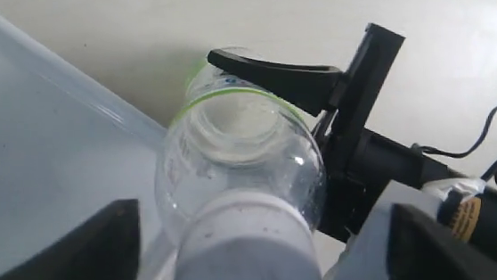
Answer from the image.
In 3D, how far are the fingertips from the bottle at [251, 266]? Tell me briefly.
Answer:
Distance from the claw tips to the bottle at [251, 266] is estimated at 18 millimetres.
